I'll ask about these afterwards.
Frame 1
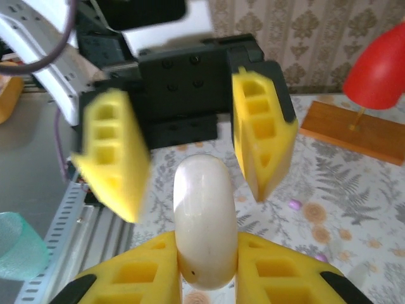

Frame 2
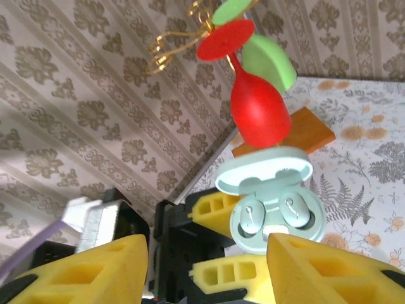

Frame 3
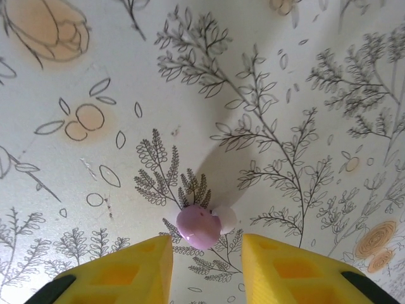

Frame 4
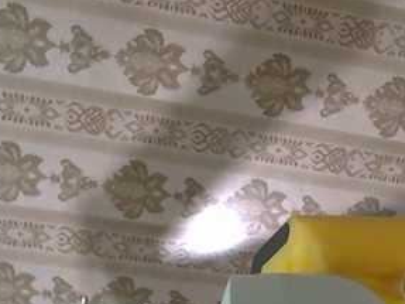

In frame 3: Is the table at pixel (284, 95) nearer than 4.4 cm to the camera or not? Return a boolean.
False
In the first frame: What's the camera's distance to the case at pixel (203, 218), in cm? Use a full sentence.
Relative to the camera, the case at pixel (203, 218) sits at a depth of 7.2 cm.
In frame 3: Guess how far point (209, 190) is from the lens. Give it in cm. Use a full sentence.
Relative to the camera, point (209, 190) sits at a depth of 10.8 cm.
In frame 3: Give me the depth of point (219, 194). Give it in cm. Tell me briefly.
The camera is separated from point (219, 194) by 11.1 cm.
